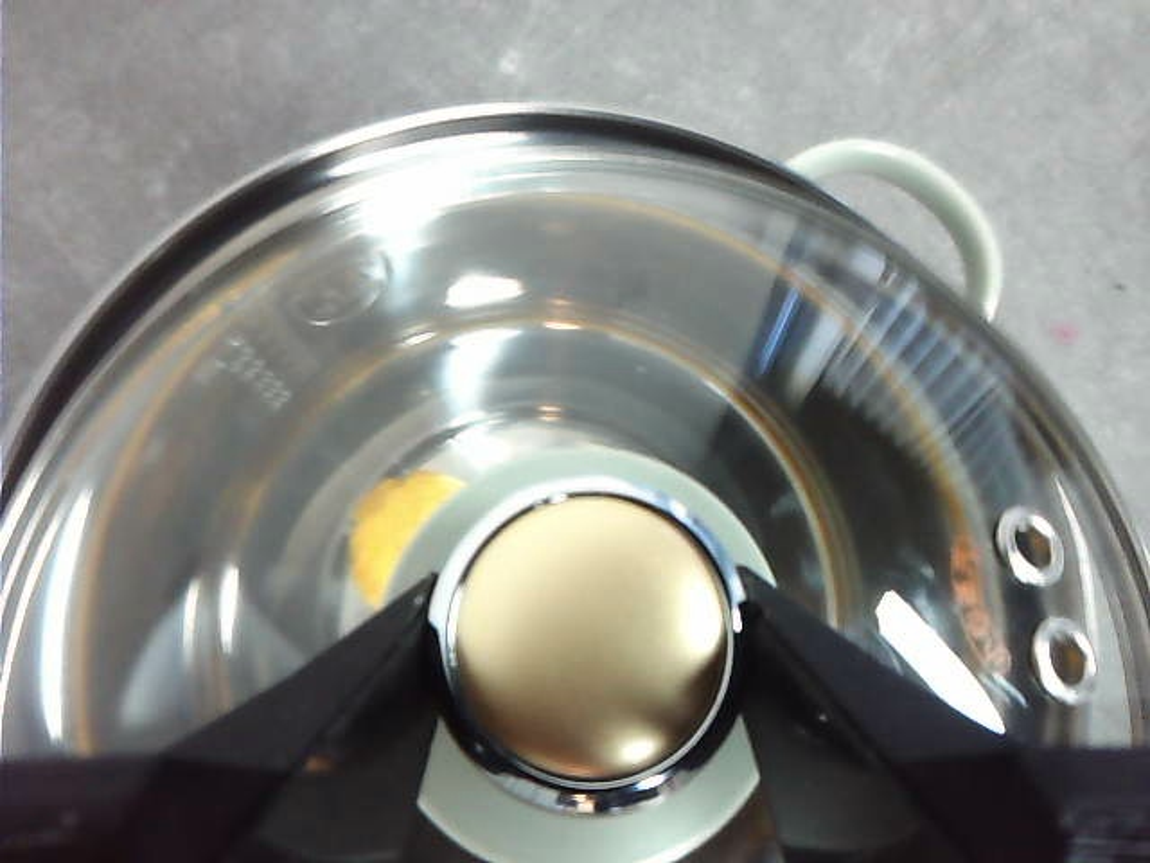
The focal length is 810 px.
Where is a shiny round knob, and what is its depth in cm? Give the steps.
Location: (593, 633)
Edges: (567, 776), (617, 499)
Size in pixels = √((617 - 567)² + (776 - 499)²) = 281 px
Actual size ≈ 3.5 cm
Distance from the camera = focal length × actual size / size in pixels = 810 × 3.5 / 281 = 10.1 cm
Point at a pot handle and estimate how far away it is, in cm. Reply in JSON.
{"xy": [901, 166], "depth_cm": 23.0}
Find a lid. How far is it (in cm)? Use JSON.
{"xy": [450, 313], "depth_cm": 18.5}
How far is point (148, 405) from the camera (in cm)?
16.9
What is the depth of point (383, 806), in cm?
9.6
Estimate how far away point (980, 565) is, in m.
0.18
